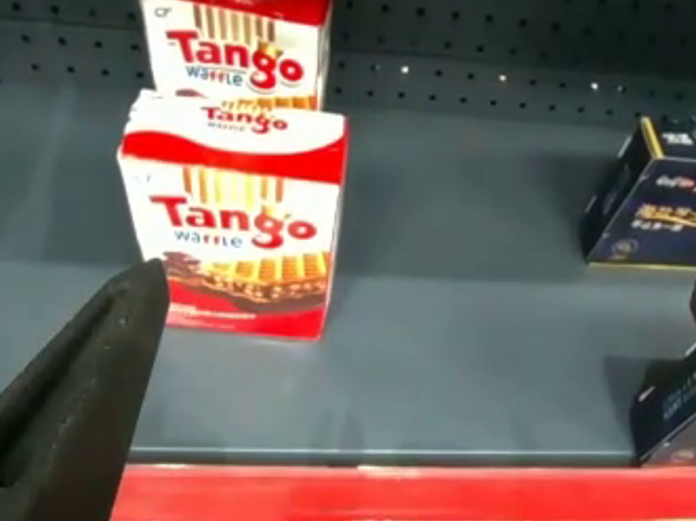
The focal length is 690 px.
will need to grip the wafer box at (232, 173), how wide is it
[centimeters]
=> 10.1 centimeters
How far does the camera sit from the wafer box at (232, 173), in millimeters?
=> 313 millimeters
